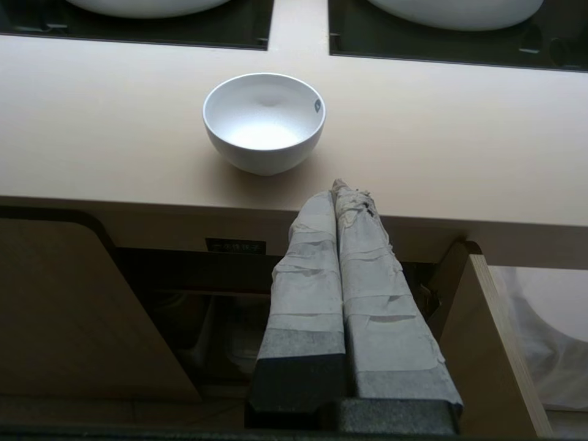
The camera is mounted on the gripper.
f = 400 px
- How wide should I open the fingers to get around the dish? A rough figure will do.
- around 115 millimeters
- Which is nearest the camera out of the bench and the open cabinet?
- the bench
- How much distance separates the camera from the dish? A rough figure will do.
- around 423 millimeters
